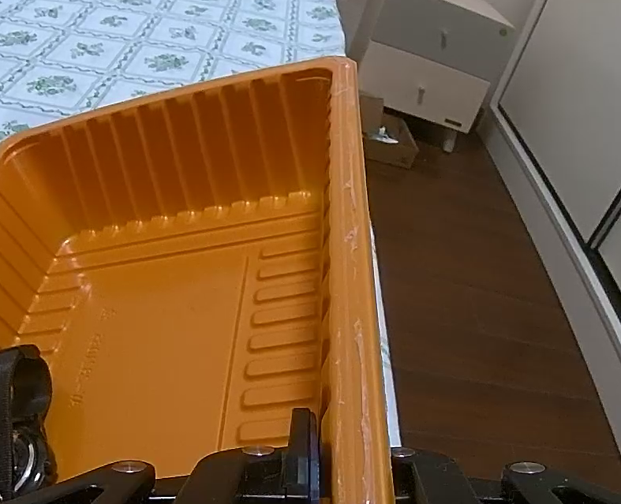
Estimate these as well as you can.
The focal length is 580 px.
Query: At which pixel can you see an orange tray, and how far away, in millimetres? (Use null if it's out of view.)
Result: (166, 307), 265 millimetres
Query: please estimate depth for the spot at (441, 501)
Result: around 80 millimetres
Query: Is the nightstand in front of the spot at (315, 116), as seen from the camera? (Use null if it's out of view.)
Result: nope
